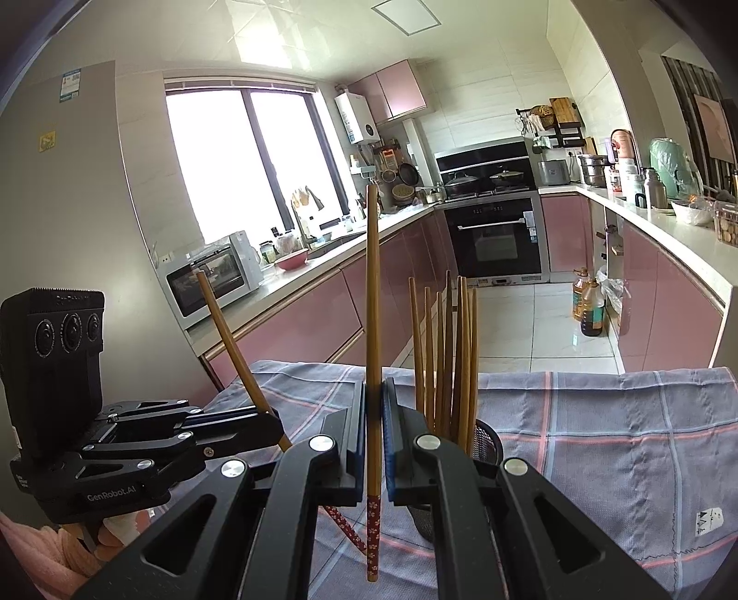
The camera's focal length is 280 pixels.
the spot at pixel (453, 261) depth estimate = 2.44 m
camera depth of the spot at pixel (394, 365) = 1.67 m
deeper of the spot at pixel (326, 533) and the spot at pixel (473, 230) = the spot at pixel (473, 230)
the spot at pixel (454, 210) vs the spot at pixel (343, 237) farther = the spot at pixel (454, 210)
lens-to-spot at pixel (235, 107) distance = 1.43 m
